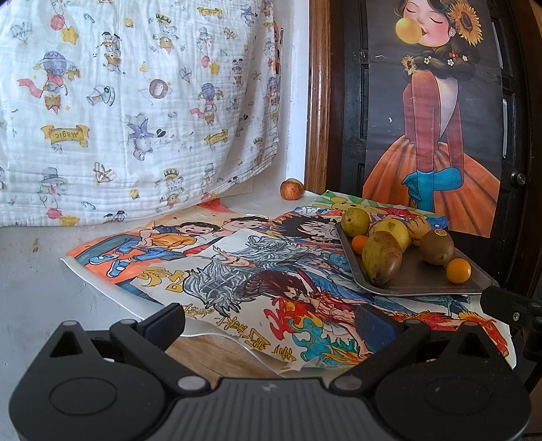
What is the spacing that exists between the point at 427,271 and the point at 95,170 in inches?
18.92

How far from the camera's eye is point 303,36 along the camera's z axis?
0.78m

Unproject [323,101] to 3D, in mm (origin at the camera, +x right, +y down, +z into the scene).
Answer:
(171, -397, 810)

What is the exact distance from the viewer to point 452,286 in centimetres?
27.1

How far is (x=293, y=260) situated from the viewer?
1.109ft

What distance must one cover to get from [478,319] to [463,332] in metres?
0.20

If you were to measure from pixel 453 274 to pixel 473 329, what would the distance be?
0.26 m

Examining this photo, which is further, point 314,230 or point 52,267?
point 314,230

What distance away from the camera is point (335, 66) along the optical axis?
33.37 inches

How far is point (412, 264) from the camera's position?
0.35 m

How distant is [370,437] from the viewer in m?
0.04

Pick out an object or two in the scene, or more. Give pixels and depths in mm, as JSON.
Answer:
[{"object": "printed white cloth", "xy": [124, 99], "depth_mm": 321}]

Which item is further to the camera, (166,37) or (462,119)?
(462,119)

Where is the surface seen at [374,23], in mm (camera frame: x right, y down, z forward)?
(434, -840, 837)

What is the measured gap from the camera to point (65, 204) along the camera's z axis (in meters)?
0.28

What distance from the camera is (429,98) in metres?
0.83

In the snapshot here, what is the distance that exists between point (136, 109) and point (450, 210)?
107.5 cm

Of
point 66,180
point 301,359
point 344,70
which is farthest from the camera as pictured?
point 344,70
